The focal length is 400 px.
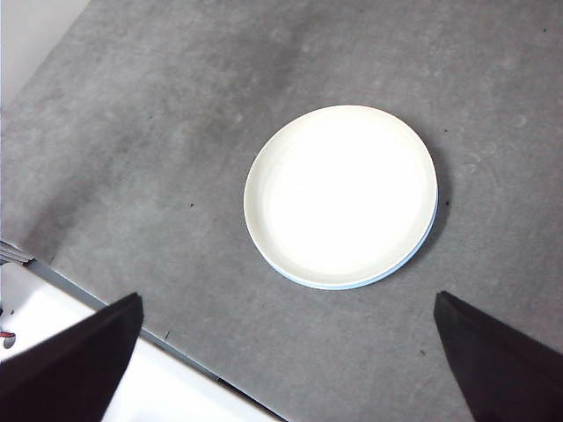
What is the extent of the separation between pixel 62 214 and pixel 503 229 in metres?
0.558

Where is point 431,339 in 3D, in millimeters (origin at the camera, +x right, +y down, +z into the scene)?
(128, 117, 358)

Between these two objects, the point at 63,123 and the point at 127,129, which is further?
the point at 63,123

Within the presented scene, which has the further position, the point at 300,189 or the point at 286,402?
the point at 300,189

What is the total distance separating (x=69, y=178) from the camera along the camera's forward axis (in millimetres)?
591

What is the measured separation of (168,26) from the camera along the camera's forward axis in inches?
26.22

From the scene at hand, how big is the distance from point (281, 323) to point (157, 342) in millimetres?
148

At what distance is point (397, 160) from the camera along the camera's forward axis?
1.401 feet

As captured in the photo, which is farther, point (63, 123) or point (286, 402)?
point (63, 123)

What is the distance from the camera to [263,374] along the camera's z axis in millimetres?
391

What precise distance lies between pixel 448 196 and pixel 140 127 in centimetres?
43.6

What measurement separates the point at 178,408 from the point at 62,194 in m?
0.358

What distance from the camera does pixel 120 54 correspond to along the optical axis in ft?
2.221

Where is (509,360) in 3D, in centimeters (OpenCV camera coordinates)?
(4.8, 3.3, 8.6)

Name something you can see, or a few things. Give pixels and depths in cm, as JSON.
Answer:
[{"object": "white plate", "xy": [340, 196], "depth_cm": 43.7}]

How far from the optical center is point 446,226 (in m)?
0.394

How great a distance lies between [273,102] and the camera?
1.731 ft

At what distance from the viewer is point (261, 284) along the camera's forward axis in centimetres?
43.1
